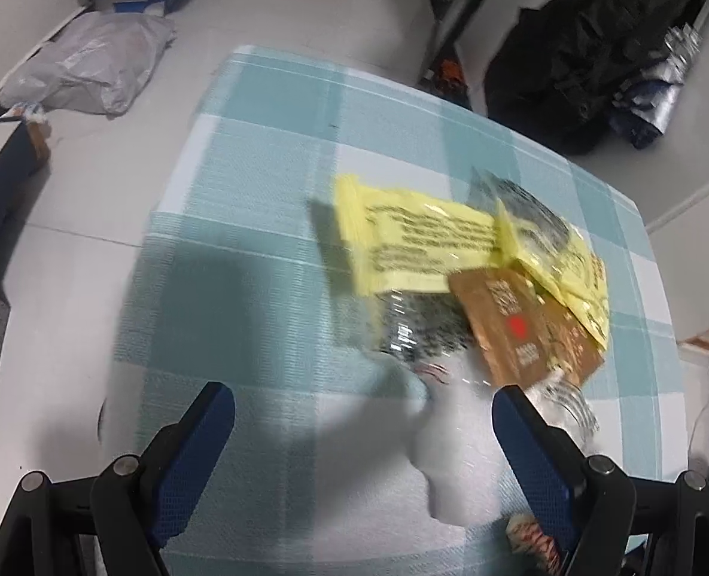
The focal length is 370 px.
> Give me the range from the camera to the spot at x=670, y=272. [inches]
19.2 in or so.
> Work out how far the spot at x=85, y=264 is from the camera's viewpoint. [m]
It's about 0.515 m away.
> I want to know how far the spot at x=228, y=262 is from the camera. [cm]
Estimated at 15.6 cm.
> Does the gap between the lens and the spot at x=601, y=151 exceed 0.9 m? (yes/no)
No.
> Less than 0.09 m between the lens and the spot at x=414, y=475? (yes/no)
No.
